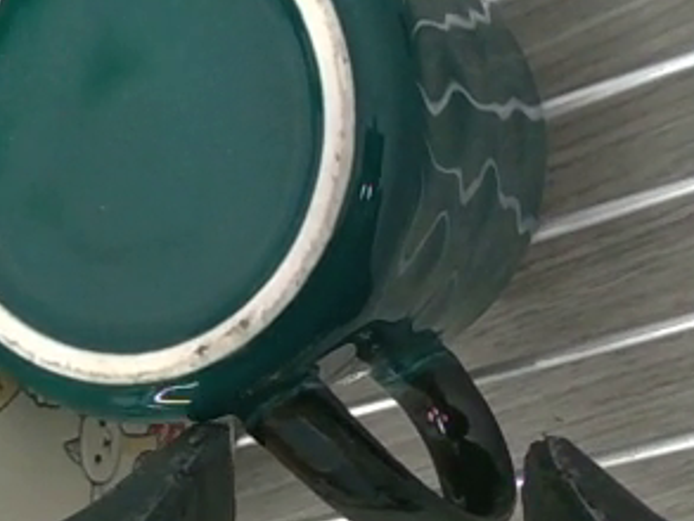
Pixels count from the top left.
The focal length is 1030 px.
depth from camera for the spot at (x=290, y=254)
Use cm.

It's 12.7 centimeters away.

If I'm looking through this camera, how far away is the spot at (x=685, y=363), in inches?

I'd estimate 9.2 inches.

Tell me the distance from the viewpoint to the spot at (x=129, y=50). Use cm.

13.8 centimeters.

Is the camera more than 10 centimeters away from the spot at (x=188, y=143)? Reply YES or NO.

YES

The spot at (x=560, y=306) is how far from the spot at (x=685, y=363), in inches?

1.3 inches

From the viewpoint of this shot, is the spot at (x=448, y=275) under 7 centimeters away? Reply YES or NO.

NO

